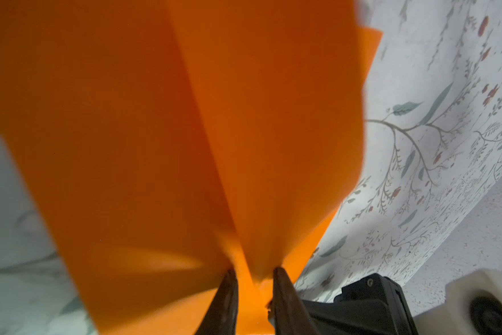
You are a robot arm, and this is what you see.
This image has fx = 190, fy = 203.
measured depth of the orange paper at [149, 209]: 5.8 cm.
claw alignment to the orange paper: Left 3.2 cm, then up 5.2 cm.
